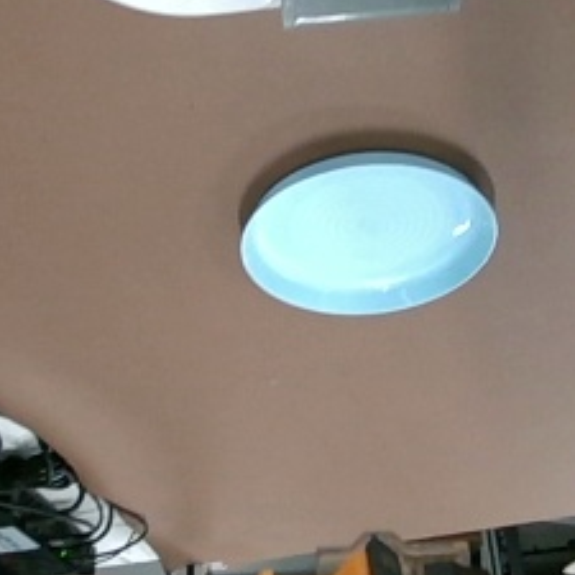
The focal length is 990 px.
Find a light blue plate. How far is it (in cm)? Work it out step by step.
Position in the image: (366, 233)
Endpoints: (244, 232), (497, 232)
Size in the image = 497 − 244 = 253 px
Real size ≈ 18.4 cm
Distance from the camera = focal length × real size / size in the image = 990 × 18.4 / 253 = 72.0 cm
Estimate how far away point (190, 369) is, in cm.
89.5
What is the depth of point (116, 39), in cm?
56.7
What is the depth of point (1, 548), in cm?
114.5
